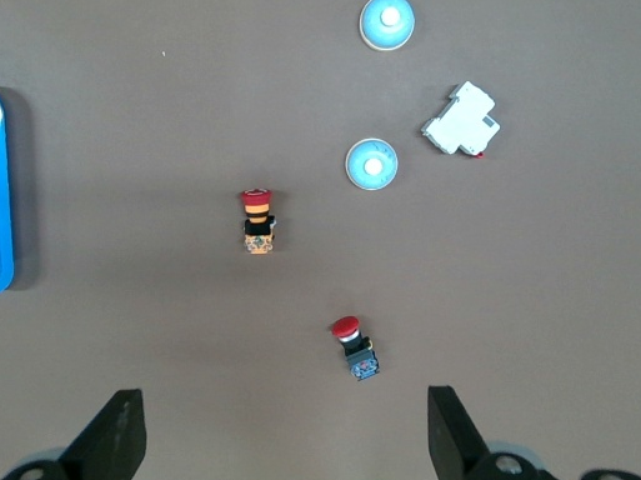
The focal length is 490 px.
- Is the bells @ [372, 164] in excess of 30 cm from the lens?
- Yep.
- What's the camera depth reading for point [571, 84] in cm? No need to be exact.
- 58 cm.
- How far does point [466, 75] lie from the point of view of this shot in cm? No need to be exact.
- 58 cm.
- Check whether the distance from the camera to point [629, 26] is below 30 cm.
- Nope.
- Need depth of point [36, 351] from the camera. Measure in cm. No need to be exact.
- 67 cm.
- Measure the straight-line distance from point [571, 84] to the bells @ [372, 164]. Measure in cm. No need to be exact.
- 26 cm.
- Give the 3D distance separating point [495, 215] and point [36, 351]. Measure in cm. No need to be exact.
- 65 cm.
